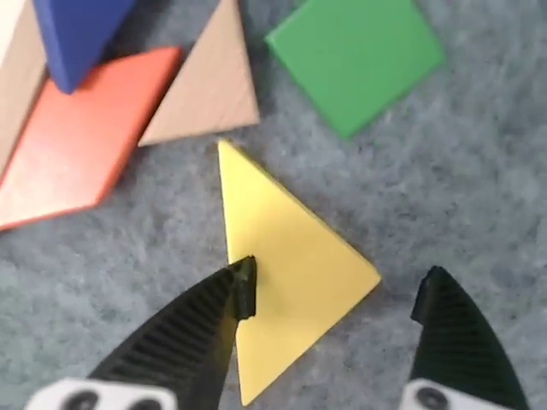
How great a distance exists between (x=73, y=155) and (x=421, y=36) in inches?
3.74

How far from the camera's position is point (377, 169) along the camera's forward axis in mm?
118

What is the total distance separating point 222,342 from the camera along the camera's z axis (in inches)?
3.81

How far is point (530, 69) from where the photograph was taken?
4.33 inches

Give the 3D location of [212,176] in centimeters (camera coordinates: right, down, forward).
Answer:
(-1.7, -0.7, 11.7)

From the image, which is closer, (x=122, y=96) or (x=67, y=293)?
(x=122, y=96)

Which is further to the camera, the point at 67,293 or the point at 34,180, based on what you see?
the point at 67,293

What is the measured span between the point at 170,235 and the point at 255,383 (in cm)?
5.9

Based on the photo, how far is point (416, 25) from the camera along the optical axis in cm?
9.7

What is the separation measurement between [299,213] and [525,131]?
71 mm

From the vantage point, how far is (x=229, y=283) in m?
0.108

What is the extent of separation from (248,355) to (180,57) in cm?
9.5

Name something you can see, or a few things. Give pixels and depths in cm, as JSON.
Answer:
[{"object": "yellow triangle", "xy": [291, 257], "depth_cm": 11.7}]

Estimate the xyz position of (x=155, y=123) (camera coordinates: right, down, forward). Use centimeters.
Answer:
(-3.0, -2.1, 10.3)

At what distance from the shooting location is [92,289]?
0.420 feet

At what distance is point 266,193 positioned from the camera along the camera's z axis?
11.4cm

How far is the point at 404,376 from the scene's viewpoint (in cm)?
14.4
